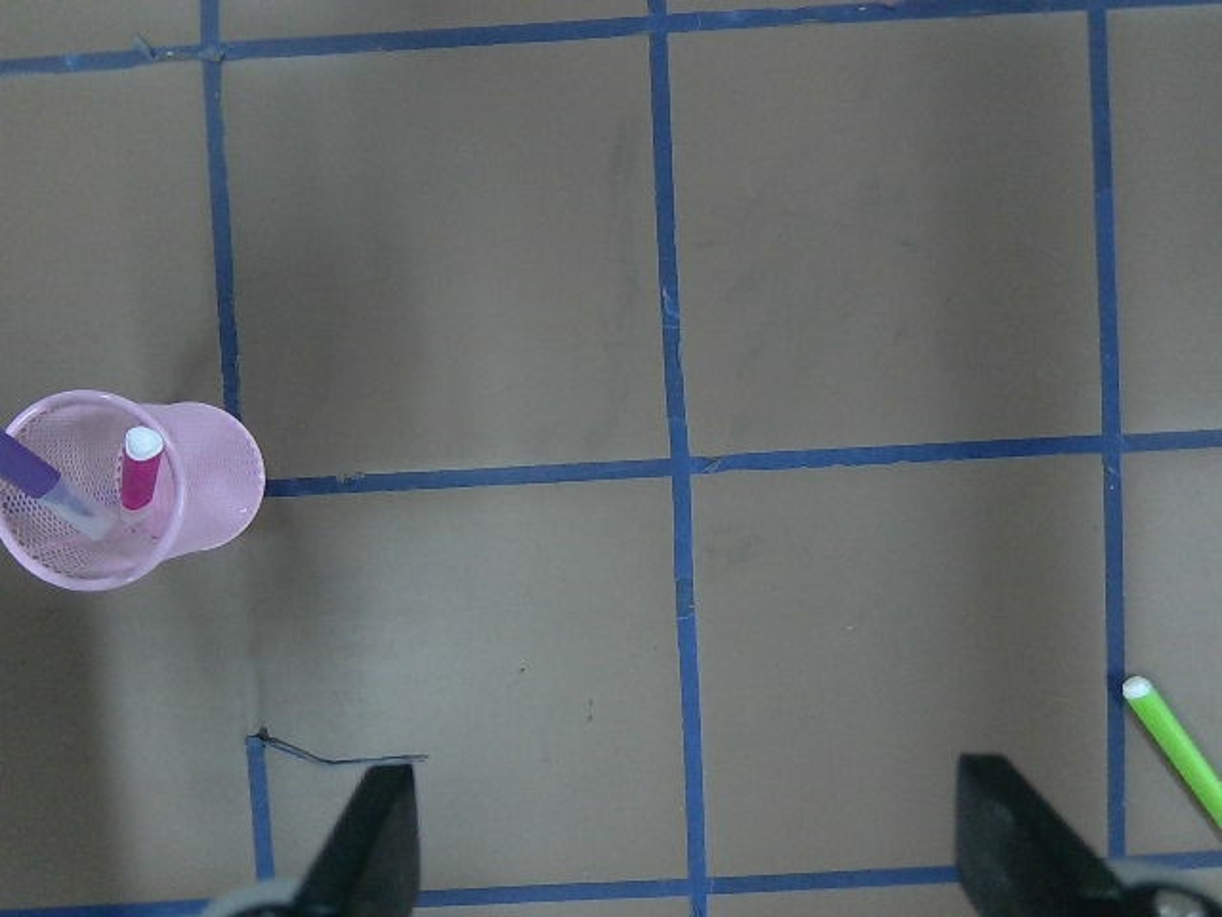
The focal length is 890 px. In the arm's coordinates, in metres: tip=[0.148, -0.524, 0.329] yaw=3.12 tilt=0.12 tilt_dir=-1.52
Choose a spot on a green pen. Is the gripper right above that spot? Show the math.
Green pen: at (1142, 698)
Spot straight below the gripper: (645, 568)
Offset right in the picture ≈ 0.271 m
Offset up in the picture ≈ -0.077 m
Picture right, in the arm's axes = (cos(yaw), sin(yaw)) = (cos(3.12), sin(3.12)) = (-1.000, 0.022)
Picture up, in the arm's axes = (-sin(yaw), cos(yaw)) = (-0.022, -1.000)
Move = offset right · picture right + offset up · picture up = 0.271 · (-1.000, 0.022) + (-0.077) · (-0.022, -1.000) = (-0.269, 0.083) m
New position = tip + move = (0.148, -0.524) + (-0.269, 0.083) = (-0.121, -0.441) m
Length of the move = √((-0.269)² + 0.083²) = 0.282 m
Lined up (within 0.02 m)? 0.282 ≥ 0.02, so no
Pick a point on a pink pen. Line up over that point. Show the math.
Pink pen: at (142, 444)
Spot straight below the gripper: (645, 568)
Offset right in the picture ≈ -0.217 m
Offset up in the picture ≈ 0.072 m
Picture right, in the arm's axes = (cos(yaw), sin(yaw)) = (cos(3.12), sin(3.12)) = (-1.000, 0.022)
Picture up, in the arm's axes = (-sin(yaw), cos(yaw)) = (-0.022, -1.000)
Move = offset right · picture right + offset up · picture up = -0.217 · (-1.000, 0.022) + 0.072 · (-0.022, -1.000) = (0.215, -0.077) m
New position = tip + move = (0.148, -0.524) + (0.215, -0.077) = (0.363, -0.601) m
Length of the move = √(0.215² + (-0.077)²) = 0.228 m
Lined up before moving (within 0.02 m)? 0.228 ≥ 0.02, so no
